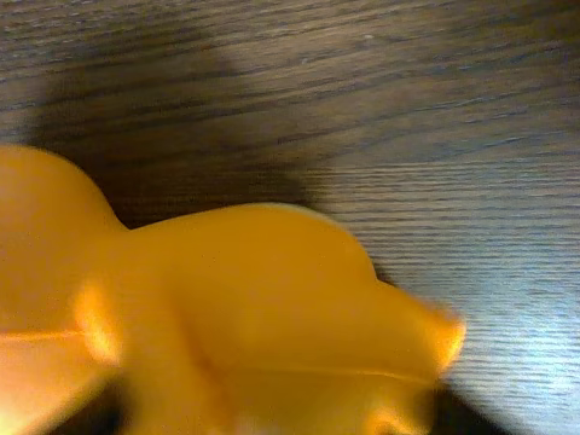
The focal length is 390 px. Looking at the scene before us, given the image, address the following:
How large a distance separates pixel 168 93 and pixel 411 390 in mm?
93

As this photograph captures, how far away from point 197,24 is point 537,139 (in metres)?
0.09

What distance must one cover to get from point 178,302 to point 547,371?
115mm

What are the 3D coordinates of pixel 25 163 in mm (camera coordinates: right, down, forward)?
(-75, -15, 109)

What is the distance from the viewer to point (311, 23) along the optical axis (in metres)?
0.10

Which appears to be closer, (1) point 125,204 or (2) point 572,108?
(2) point 572,108

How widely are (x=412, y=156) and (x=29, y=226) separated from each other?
0.10 m

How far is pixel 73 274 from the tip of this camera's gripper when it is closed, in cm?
5.5

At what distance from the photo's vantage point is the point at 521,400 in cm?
12.7

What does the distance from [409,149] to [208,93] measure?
5.6 centimetres

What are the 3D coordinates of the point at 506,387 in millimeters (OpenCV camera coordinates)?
(70, 54, 126)

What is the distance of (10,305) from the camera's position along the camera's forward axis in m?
0.10

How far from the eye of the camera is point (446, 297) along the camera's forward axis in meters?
0.12

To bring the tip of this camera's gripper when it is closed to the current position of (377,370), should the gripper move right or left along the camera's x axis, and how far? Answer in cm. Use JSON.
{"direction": "right", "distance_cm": 2.2}

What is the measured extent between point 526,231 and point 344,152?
2.14 inches

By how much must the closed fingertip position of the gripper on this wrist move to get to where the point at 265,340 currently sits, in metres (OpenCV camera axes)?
(-0.002, -0.006, -0.007)

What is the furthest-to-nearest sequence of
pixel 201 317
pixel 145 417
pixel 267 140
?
1. pixel 267 140
2. pixel 201 317
3. pixel 145 417

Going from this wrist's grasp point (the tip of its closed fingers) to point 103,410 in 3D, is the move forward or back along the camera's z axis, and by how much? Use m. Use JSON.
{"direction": "back", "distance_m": 0.035}

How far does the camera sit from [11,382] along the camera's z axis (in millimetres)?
95

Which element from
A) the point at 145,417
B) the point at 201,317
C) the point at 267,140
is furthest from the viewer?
the point at 267,140

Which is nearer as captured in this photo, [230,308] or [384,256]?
[230,308]

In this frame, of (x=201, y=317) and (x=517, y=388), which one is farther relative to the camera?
(x=517, y=388)

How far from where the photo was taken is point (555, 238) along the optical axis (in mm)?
109

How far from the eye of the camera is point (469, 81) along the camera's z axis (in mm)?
98

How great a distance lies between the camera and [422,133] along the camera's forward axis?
0.339 feet

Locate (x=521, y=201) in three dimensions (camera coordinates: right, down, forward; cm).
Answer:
(6.2, -0.4, 10.6)

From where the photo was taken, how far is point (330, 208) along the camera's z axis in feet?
0.37
